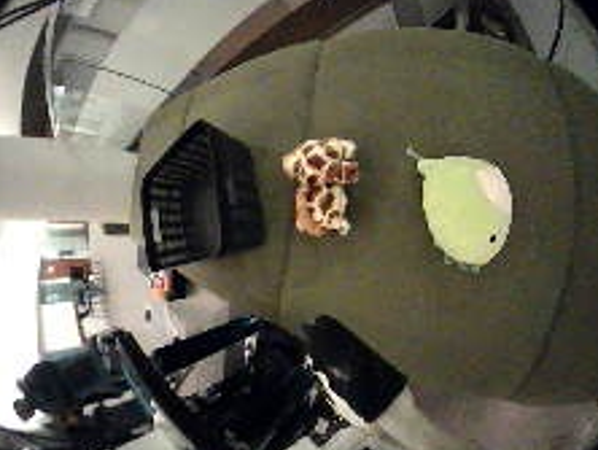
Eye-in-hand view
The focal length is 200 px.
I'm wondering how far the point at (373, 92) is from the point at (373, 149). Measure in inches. 4.9 inches
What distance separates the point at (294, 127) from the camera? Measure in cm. 43.4 centimeters
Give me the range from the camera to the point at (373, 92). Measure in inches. 13.7 inches
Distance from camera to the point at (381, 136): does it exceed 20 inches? nope
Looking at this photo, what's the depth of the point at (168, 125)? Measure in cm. 77.3 centimeters
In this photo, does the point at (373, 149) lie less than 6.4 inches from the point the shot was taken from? nope
